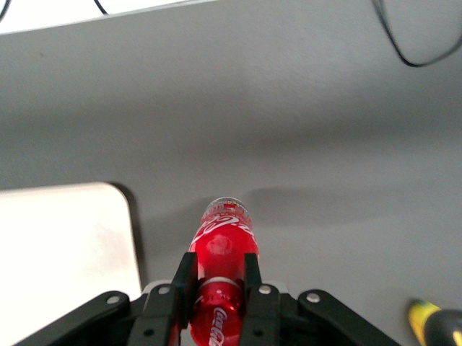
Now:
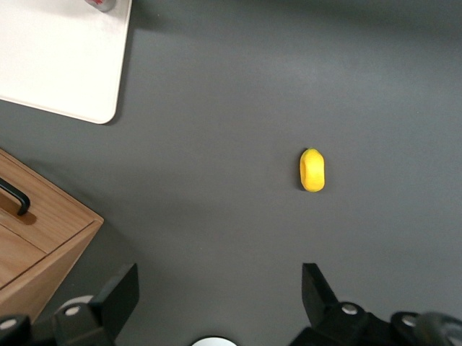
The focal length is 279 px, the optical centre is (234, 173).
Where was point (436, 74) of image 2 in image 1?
out of view
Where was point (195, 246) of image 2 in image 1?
out of view
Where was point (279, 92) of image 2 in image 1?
[358, 244]
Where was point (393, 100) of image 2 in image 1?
out of view
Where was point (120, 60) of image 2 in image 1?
[138, 276]
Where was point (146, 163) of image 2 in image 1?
out of view
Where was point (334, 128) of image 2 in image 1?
[447, 262]
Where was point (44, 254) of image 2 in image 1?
out of view
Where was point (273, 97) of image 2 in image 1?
[352, 253]
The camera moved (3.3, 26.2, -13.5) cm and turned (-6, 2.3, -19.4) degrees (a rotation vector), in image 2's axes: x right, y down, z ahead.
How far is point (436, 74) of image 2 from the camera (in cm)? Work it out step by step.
Same point in image 1: out of view, so can't triangulate
Estimated depth ≈ 52.4 cm
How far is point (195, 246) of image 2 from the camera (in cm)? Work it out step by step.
Same point in image 1: out of view, so can't triangulate
Estimated depth ≈ 61.4 cm
